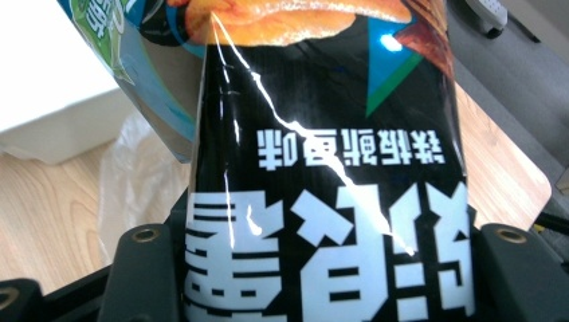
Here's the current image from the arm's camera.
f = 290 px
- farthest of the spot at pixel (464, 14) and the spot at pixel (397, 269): the spot at pixel (464, 14)
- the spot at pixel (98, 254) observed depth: 22.6 cm
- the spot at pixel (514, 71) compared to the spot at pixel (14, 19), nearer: the spot at pixel (14, 19)
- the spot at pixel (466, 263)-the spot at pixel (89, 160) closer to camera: the spot at pixel (466, 263)
